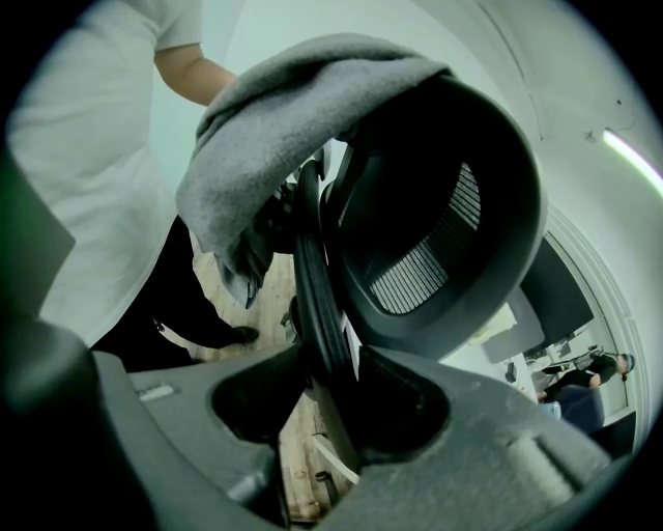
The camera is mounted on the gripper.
Give me the depth of the spot at column 233, row 351.
0.91 metres.

Give me the depth of the spot at column 288, row 290.
1.33 metres.

Give me the depth of the spot at column 281, row 308.
1.22 metres.

Between the spot at column 233, row 351 and the spot at column 288, row 290, what's the distance?
I get 0.65 metres.

